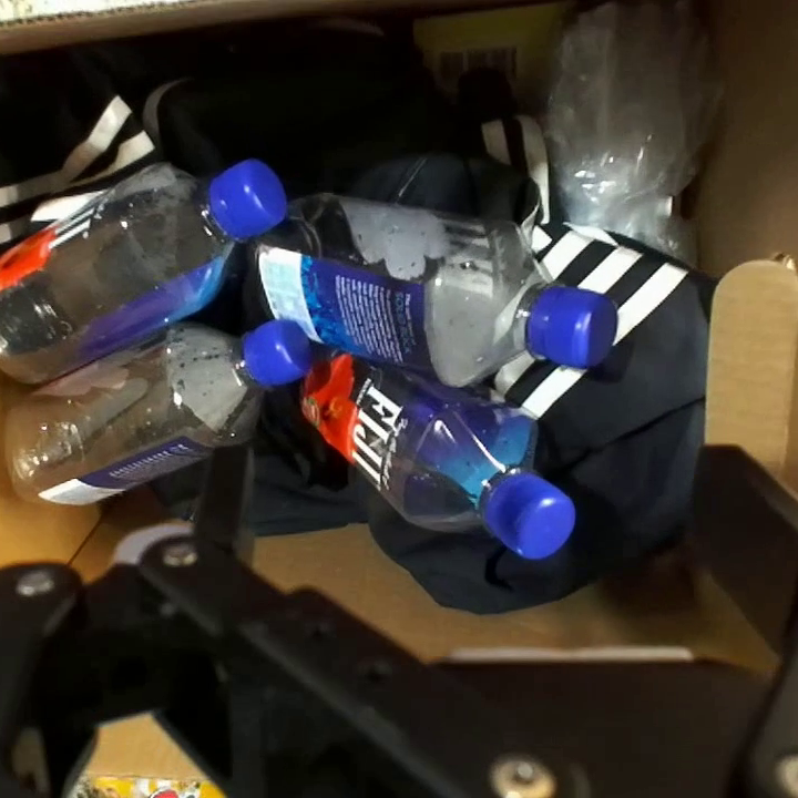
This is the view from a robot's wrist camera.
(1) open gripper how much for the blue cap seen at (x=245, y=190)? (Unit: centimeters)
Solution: roughly 3.3 cm
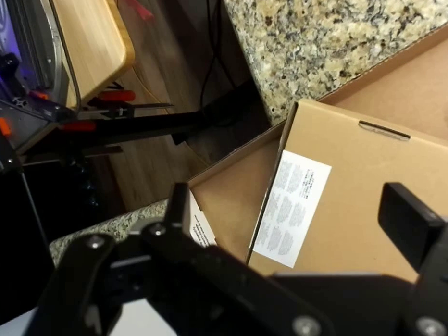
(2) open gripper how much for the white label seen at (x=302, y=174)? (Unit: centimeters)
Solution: roughly 5.0 cm
